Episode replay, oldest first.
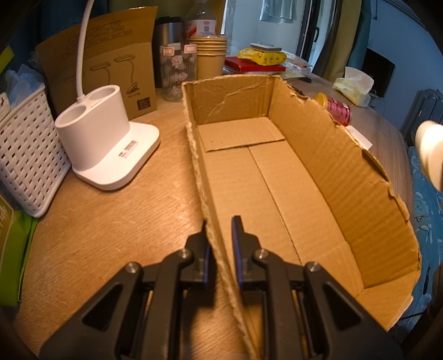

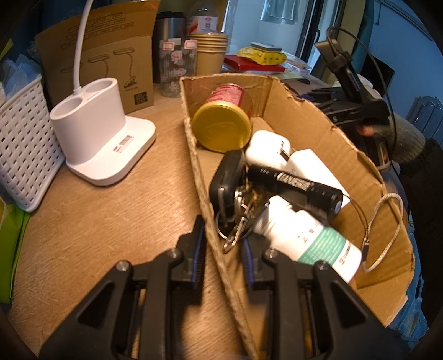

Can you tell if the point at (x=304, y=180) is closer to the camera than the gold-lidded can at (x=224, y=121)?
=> Yes
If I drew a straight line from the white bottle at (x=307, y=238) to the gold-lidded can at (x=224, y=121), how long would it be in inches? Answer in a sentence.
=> The real-world distance between the white bottle at (x=307, y=238) and the gold-lidded can at (x=224, y=121) is approximately 4.6 inches.
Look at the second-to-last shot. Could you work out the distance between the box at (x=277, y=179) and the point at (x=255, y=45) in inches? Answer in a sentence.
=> Going straight from the box at (x=277, y=179) to the point at (x=255, y=45) covers 15.7 inches.
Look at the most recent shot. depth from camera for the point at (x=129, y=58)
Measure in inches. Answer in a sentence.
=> The range from the camera to the point at (x=129, y=58) is 6.4 inches.
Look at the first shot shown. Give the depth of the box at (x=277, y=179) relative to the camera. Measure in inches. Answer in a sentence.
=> The box at (x=277, y=179) appears at a camera distance of 6.5 inches.
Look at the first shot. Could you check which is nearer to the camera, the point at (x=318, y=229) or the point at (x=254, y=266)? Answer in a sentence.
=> Between the point at (x=318, y=229) and the point at (x=254, y=266), the one closer to the camera is the point at (x=254, y=266).
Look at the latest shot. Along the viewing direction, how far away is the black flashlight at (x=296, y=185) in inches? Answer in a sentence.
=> The black flashlight at (x=296, y=185) is at a depth of 4.0 inches.
